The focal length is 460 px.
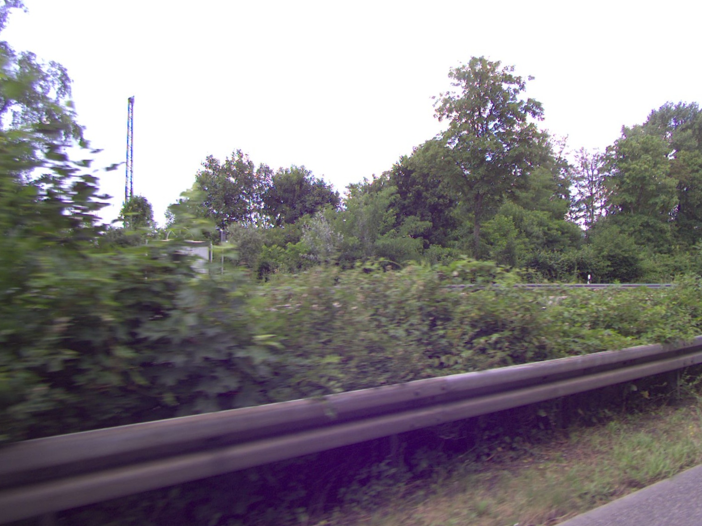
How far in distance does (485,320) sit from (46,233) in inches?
122

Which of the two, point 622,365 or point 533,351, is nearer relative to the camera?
point 533,351

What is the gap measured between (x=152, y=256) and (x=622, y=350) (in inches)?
163

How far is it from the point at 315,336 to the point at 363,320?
38 centimetres

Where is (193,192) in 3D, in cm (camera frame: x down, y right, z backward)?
(-46, -105, -303)

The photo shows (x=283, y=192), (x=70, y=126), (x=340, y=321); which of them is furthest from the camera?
(x=283, y=192)

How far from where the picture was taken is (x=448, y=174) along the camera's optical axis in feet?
83.1

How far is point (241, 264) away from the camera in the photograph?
2.91 meters

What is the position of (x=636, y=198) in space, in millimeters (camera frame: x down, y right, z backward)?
(-9270, 42577, -68061)

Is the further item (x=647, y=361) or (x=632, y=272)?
(x=632, y=272)

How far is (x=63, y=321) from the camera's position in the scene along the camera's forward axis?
2.22 meters

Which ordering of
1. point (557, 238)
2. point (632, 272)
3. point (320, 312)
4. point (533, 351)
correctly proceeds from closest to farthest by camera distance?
point (320, 312) < point (533, 351) < point (632, 272) < point (557, 238)

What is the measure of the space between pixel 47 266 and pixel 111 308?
1.02 feet

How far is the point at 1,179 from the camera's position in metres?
2.42

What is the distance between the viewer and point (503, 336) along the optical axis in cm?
367

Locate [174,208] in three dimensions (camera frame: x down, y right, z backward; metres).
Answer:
(-0.34, -1.14, -2.95)

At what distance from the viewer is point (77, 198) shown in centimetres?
239

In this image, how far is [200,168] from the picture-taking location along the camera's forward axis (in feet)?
140

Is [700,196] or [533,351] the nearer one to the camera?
[533,351]

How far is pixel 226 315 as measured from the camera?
247cm

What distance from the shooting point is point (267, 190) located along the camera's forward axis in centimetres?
4475

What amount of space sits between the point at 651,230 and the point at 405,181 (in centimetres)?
4617

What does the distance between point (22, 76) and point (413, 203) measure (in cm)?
3962
